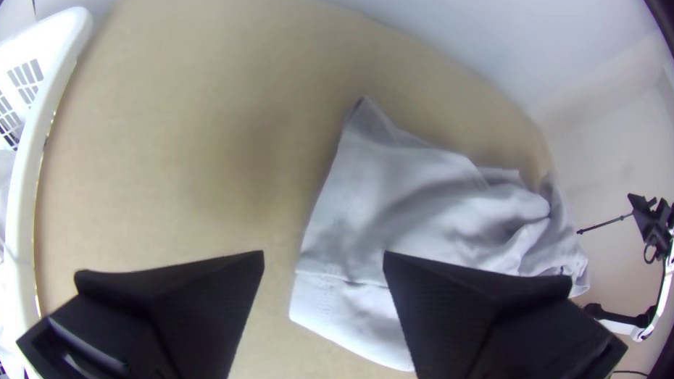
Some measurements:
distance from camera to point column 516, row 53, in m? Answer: 0.388 meters.
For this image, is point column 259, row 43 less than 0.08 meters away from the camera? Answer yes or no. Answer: No.
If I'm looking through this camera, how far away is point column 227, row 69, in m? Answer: 0.163 meters.
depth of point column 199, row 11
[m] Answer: 0.165 meters.
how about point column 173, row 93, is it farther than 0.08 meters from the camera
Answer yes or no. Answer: Yes.
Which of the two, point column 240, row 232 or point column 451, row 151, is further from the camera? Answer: Point column 451, row 151.
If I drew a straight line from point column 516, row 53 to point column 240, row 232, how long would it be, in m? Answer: 0.618 meters.
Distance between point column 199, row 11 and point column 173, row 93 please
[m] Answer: 0.106 meters.
